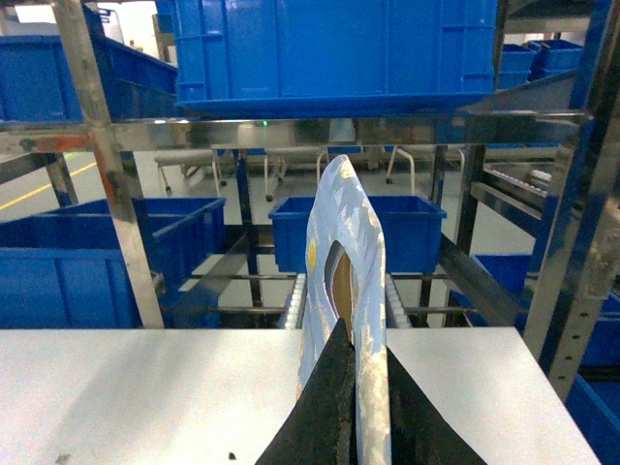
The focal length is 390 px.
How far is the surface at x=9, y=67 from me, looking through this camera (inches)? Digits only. 30.7
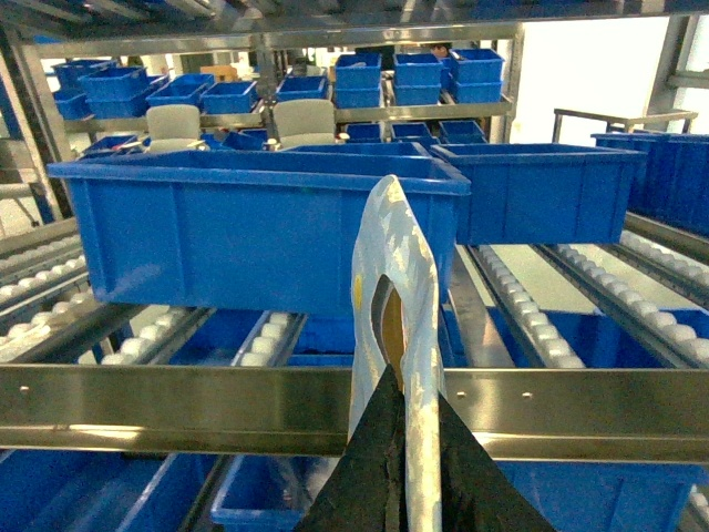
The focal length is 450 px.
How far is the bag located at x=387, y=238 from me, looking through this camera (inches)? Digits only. 4.5
